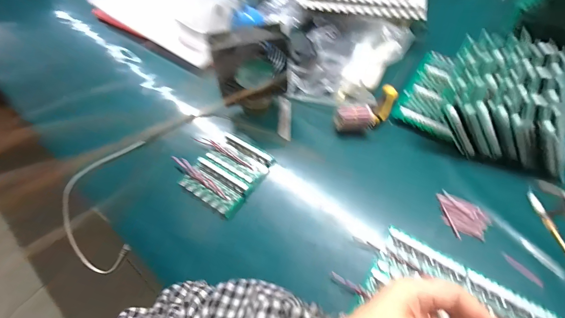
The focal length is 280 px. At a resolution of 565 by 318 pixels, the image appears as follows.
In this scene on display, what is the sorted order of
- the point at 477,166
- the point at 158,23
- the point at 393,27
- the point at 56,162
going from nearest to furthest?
the point at 477,166, the point at 393,27, the point at 158,23, the point at 56,162

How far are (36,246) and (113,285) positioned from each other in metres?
0.374

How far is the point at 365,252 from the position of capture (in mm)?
378

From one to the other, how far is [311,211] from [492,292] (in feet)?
0.793

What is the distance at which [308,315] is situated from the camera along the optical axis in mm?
237

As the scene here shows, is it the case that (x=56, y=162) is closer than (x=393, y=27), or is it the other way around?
(x=393, y=27)

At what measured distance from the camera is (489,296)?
0.341 metres

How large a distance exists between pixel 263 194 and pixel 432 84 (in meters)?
0.368

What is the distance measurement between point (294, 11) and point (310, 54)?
0.405 feet

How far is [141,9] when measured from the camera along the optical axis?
2.054 ft

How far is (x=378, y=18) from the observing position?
551 mm

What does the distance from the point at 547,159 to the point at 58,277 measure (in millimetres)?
1553

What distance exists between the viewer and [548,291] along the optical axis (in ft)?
1.093

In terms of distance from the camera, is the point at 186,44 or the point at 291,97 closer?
the point at 291,97

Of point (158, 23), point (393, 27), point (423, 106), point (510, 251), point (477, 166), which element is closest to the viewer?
point (510, 251)

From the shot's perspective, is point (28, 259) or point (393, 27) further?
point (28, 259)

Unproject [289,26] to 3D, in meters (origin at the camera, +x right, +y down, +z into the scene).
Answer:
(0.015, -0.292, 0.613)

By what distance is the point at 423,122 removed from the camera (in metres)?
0.470

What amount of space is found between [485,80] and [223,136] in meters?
0.422

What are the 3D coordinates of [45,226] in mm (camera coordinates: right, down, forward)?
(-954, 271, 1110)

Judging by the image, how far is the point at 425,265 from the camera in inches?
14.33

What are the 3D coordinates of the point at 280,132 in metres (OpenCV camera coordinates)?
(-0.004, -0.047, 0.500)

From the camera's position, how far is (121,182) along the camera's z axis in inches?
18.72
